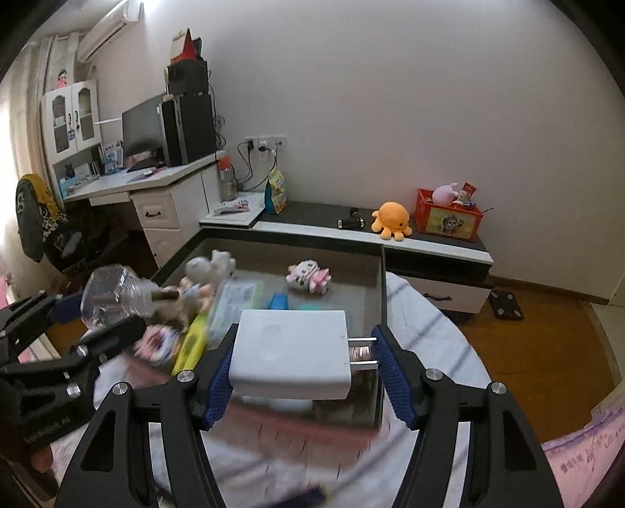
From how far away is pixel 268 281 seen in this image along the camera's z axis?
33.5 cm

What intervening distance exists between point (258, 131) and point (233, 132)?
0.545 feet

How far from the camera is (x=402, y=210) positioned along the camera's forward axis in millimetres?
981

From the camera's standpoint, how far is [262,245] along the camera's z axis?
0.347m

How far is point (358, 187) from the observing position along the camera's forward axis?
123.4cm

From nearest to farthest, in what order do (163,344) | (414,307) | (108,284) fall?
(108,284) → (163,344) → (414,307)

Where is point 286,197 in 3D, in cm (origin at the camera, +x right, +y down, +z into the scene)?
(-12.4, -40.8, 137.0)

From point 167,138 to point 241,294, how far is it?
1.130 metres

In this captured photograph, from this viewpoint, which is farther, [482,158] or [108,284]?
[482,158]

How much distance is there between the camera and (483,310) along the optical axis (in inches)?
45.24

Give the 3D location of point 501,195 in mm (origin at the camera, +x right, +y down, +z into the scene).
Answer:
(1118, -415, 1004)

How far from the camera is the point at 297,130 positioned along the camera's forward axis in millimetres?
1123

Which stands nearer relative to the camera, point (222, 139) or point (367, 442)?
point (367, 442)

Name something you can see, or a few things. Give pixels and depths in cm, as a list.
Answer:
- round white table (441, 340): 24.3 cm
- white power adapter (289, 352): 9.5 cm
- orange octopus (393, 221): 99.5 cm
- pink-white block cat (309, 278): 30.5 cm

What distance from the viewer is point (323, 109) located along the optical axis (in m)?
1.027

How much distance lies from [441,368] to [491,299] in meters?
1.428

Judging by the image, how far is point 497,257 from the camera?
1217 mm

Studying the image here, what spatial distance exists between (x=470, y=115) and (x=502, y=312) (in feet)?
3.750
